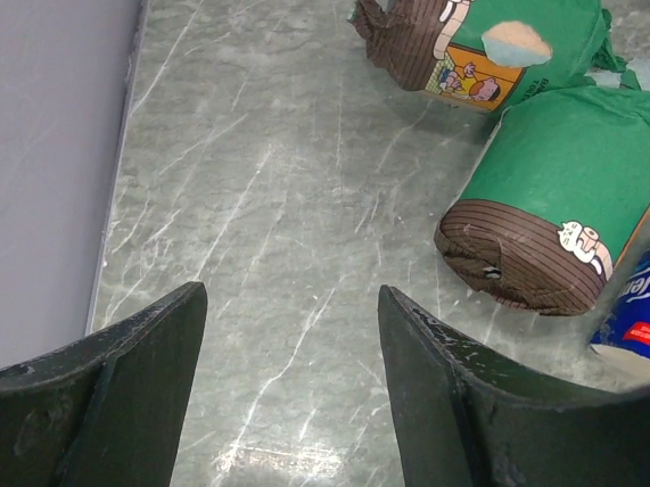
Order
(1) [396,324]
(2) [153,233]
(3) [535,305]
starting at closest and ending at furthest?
1. (1) [396,324]
2. (3) [535,305]
3. (2) [153,233]

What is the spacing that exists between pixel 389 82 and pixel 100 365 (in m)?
0.364

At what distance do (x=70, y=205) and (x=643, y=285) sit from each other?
1.407 ft

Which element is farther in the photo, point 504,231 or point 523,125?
point 523,125

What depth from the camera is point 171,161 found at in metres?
0.382

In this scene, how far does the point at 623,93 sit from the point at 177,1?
36.6 cm

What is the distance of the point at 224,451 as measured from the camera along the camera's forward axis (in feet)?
1.160

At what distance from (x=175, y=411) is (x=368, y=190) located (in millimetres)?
285

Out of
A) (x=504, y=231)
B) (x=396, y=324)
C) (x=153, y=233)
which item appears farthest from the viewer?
(x=153, y=233)

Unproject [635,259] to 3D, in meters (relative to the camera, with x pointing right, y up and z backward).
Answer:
(0.252, -0.013, -0.367)

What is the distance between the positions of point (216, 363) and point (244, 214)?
0.125 metres

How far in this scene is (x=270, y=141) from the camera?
383 mm

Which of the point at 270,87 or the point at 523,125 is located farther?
the point at 270,87

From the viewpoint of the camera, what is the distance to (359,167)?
38.0 cm

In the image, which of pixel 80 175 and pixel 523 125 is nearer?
pixel 523 125

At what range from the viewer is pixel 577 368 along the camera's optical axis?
360 mm

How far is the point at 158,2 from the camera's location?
39.9 cm

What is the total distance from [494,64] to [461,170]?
0.098 m

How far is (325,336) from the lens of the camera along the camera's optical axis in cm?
36.4

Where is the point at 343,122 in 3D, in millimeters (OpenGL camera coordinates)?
(15, 104, -384)

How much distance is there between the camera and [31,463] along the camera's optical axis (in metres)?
0.057

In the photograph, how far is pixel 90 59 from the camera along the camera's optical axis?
35.1cm

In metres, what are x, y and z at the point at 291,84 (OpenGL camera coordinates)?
(-0.029, 0.139, -0.389)
